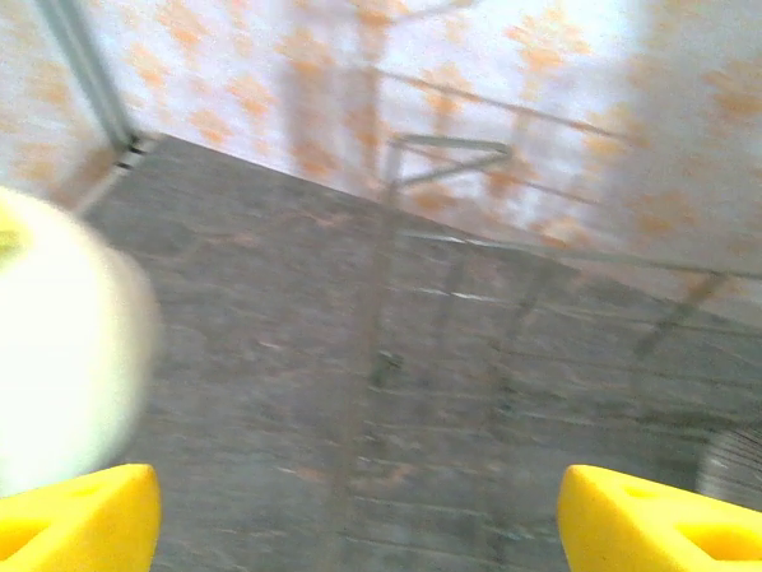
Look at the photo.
Tell me whether the blurred white bowl located at (42, 345) is left or right of the end effector.
Answer: left
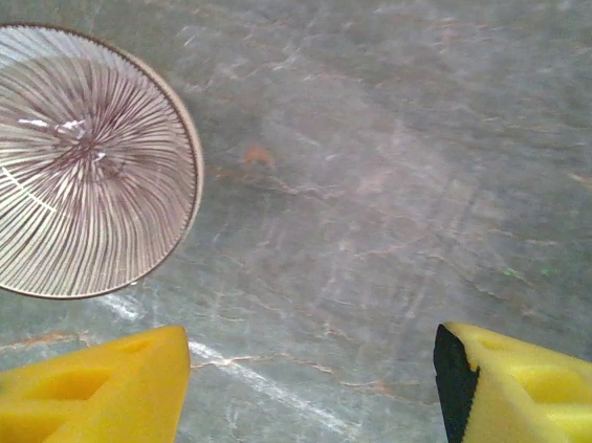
Tell me whether the striped bowl located at (69, 161) is left or right of the end effector.
Answer: left
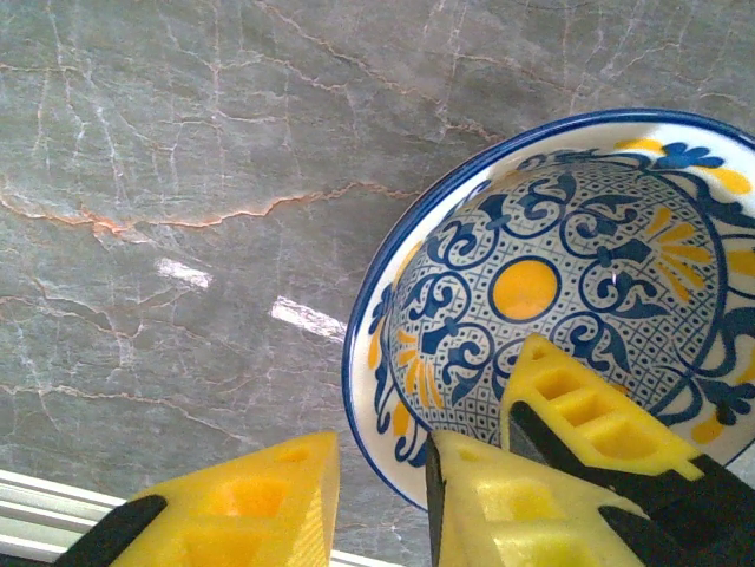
Tell me whether the upright blue-and-yellow bowl located at (525, 288) is left or right of the end effector.
Answer: right
